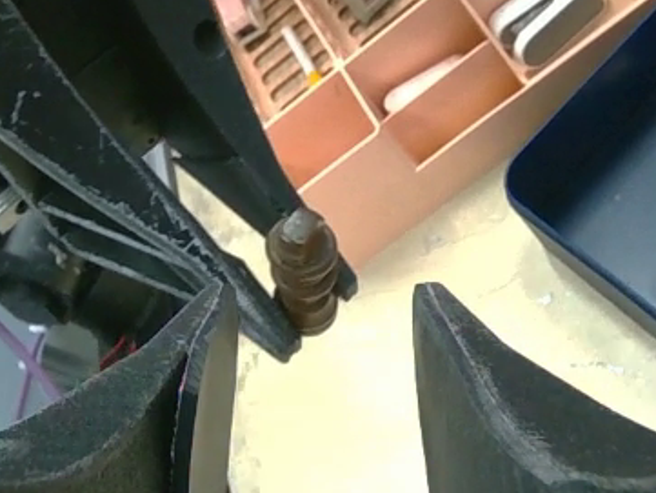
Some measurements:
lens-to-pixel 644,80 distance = 435 mm
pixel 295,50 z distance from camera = 618 mm
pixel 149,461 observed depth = 79 mm
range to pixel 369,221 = 483 mm
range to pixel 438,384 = 109 mm
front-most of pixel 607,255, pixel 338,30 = pixel 607,255
